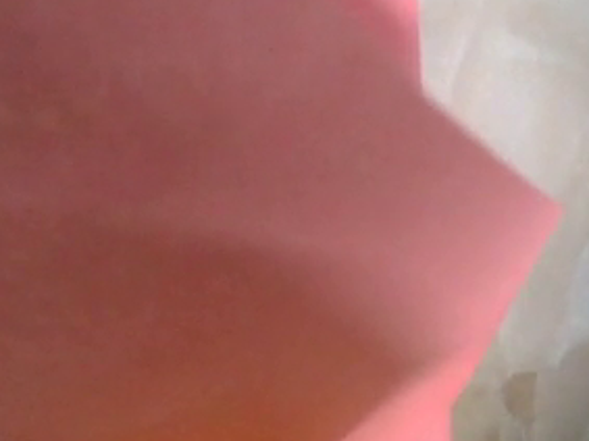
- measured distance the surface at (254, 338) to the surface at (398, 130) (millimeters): 27
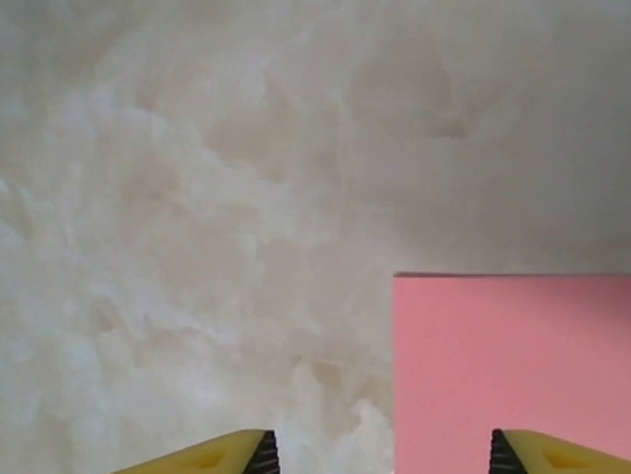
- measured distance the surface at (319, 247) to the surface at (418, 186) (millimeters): 35
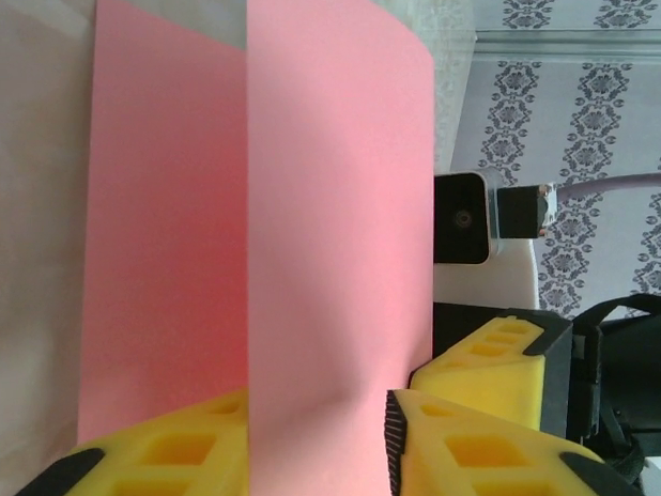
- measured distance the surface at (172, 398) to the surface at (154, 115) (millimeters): 85
